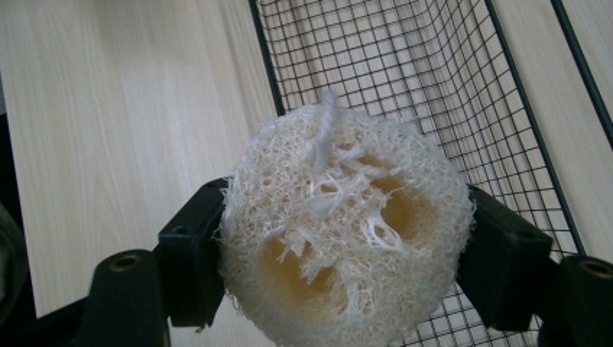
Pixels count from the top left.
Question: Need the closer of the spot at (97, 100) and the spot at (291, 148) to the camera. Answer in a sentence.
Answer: Between the spot at (291, 148) and the spot at (97, 100), the nearer to the camera turns out to be the spot at (291, 148).

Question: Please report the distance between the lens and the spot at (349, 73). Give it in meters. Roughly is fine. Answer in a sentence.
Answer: In camera coordinates, the spot at (349, 73) has a depth of 0.27 meters.

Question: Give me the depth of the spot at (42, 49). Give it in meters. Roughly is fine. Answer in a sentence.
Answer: Judging by eye, the spot at (42, 49) is 0.29 meters from the camera.

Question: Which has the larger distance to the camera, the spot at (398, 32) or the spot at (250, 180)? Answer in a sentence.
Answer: When the spot at (398, 32) and the spot at (250, 180) are compared by camera distance, the farther is the spot at (398, 32).

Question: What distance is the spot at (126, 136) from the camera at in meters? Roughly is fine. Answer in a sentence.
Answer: The spot at (126, 136) lies at roughly 0.28 meters from the camera.

